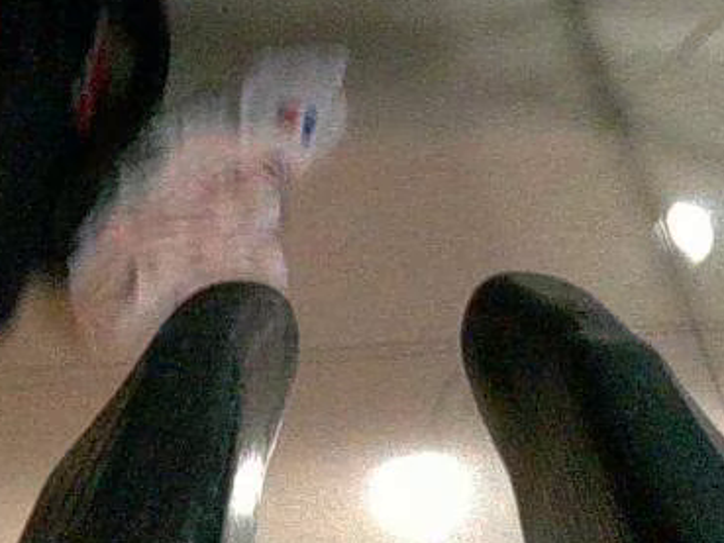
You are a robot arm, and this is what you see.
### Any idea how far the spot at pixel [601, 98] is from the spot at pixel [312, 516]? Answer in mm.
584

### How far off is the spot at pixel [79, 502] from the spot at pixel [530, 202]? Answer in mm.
818

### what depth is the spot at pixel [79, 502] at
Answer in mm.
61

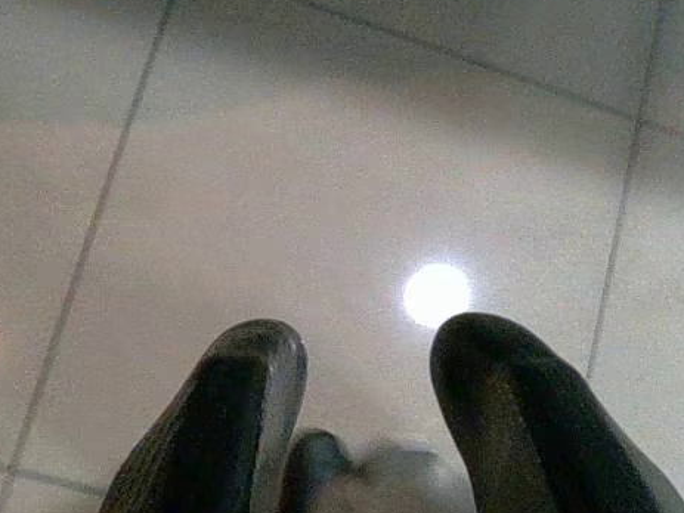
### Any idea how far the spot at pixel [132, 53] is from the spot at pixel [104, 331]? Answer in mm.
282

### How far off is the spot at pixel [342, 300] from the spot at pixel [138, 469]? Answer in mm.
547

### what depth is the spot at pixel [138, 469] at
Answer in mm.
64

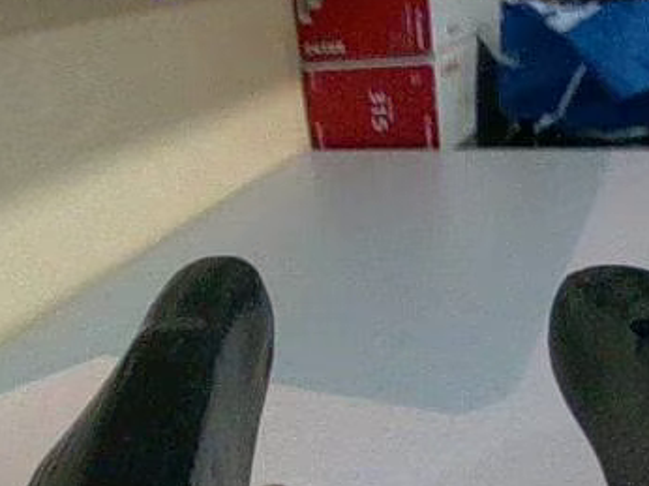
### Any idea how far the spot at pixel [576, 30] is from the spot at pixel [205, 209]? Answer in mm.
434

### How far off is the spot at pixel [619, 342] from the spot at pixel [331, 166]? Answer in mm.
712

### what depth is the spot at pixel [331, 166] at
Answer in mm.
787

